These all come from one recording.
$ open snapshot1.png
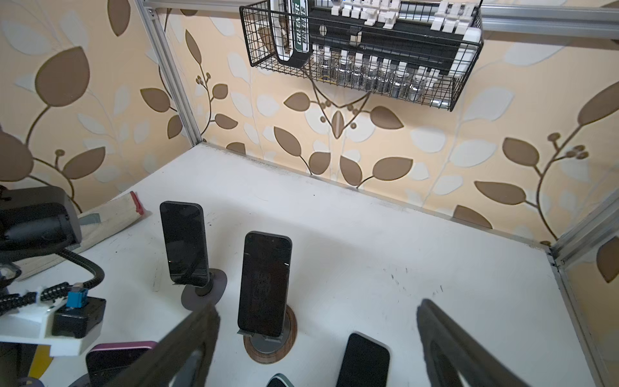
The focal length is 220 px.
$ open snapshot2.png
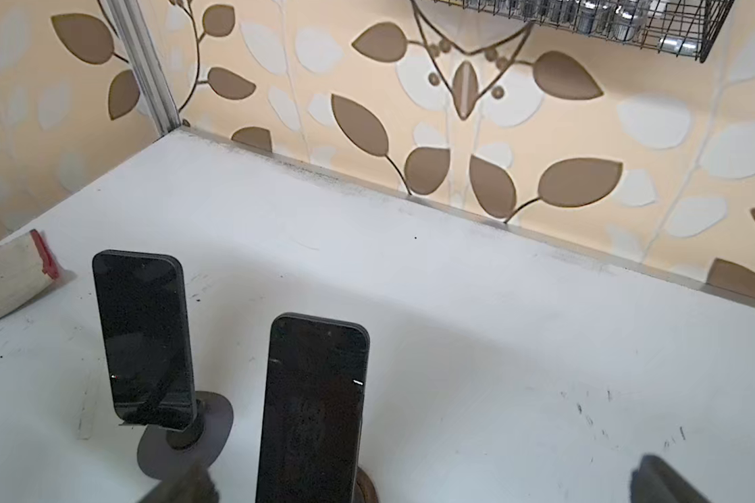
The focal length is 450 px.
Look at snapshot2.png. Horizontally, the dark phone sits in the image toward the left.
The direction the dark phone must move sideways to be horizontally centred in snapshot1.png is right.
